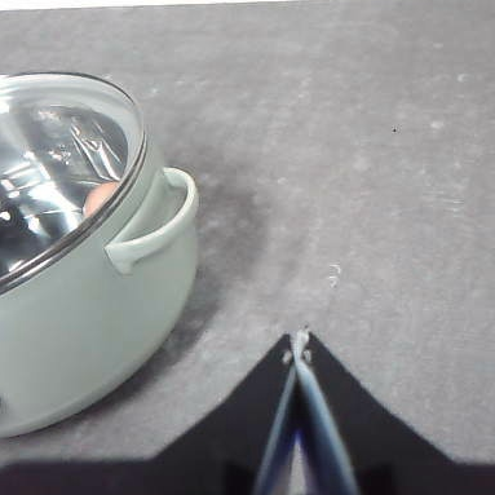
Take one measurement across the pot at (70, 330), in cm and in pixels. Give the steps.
Actual span ≈ 25.1 cm
Opposite edges: (36, 73), (36, 429)
Span in pixels = 429 - 73 = 356 px
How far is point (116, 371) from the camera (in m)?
0.368
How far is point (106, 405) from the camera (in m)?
0.395
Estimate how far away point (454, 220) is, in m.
0.466
